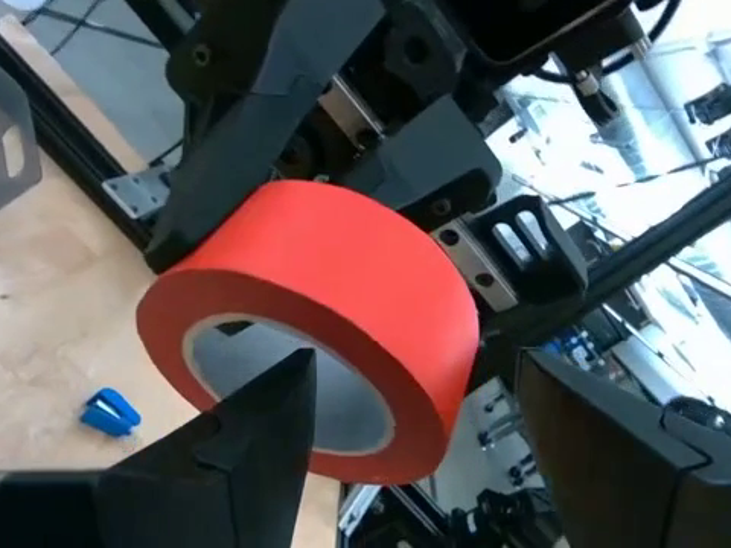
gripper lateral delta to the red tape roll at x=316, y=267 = Left 18mm
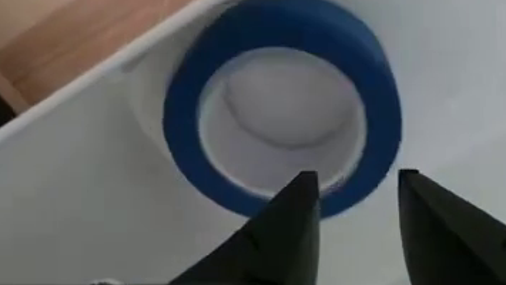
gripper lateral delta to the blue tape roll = Left 19mm
